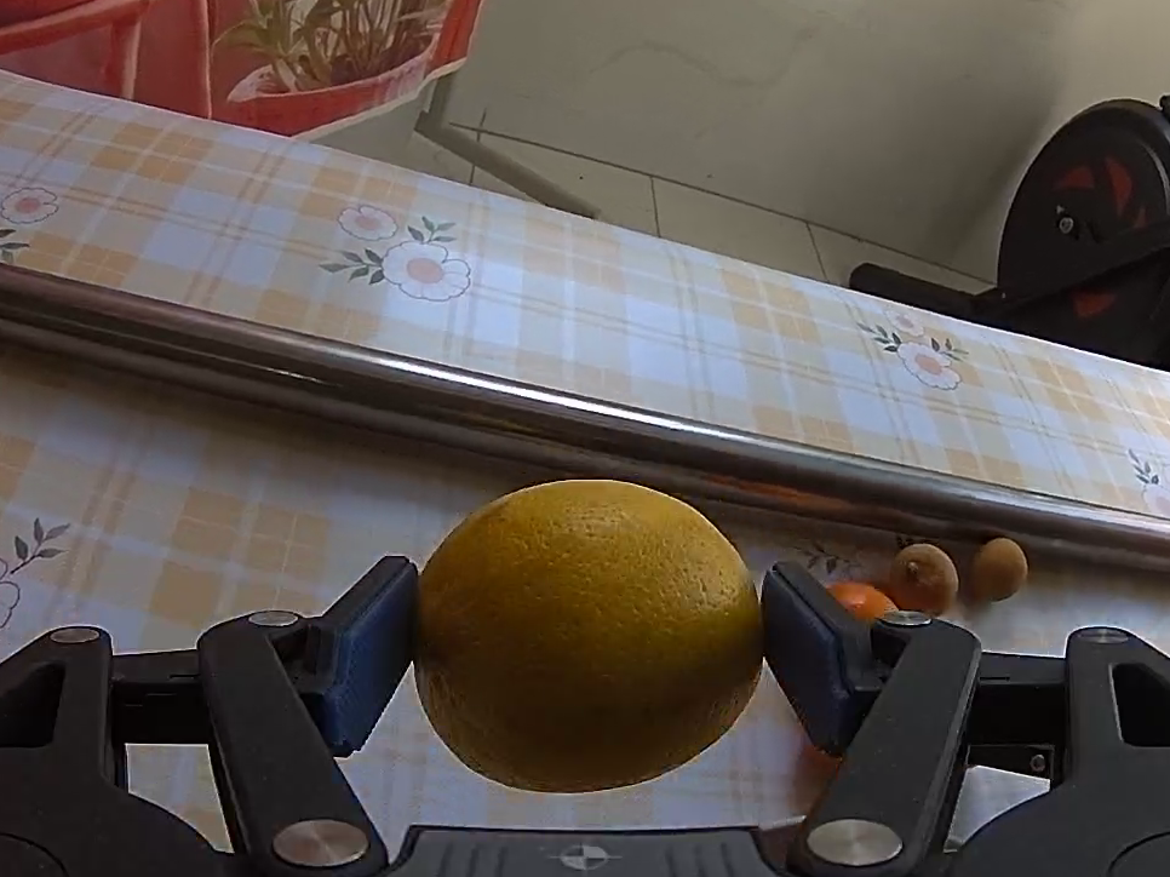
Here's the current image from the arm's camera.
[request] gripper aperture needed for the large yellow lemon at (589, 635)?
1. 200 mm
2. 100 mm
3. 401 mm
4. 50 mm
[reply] 4.
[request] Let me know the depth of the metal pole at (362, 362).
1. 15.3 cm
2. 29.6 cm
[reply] 2.
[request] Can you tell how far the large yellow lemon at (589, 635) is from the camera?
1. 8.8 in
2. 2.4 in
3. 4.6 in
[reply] 3.
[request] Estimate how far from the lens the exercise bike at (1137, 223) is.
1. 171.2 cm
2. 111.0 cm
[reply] 2.
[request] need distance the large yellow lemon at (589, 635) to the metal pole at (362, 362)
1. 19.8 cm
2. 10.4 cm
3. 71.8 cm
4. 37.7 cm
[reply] 1.
